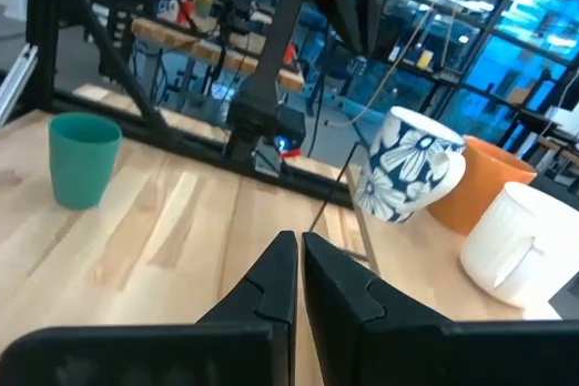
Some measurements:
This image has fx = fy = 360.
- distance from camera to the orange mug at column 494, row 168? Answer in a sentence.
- The depth is 38.4 centimeters.
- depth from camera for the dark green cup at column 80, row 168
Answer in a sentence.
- The depth is 41.2 centimeters.
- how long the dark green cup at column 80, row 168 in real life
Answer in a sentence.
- It's 11.8 centimeters long.
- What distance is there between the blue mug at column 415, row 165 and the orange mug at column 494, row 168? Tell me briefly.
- Roughly 10.0 centimeters in a straight line.
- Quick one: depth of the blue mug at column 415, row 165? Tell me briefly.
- 35.7 centimeters.
